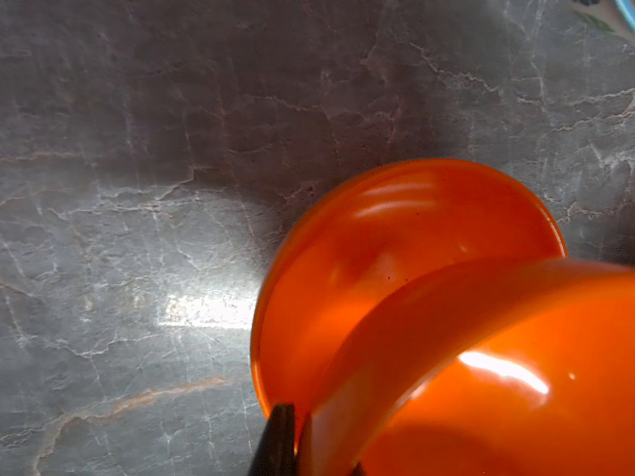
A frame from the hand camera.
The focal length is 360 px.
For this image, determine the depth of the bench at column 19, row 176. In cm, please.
approximately 13.1 cm
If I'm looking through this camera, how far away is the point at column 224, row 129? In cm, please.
approximately 14.1 cm
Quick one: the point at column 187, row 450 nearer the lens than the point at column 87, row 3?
no
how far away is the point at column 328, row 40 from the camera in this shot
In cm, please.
approximately 13.8 cm
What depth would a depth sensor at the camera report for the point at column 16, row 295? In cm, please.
approximately 14.4 cm
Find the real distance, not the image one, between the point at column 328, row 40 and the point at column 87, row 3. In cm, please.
approximately 8.7 cm
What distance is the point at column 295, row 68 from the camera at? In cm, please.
approximately 13.9 cm
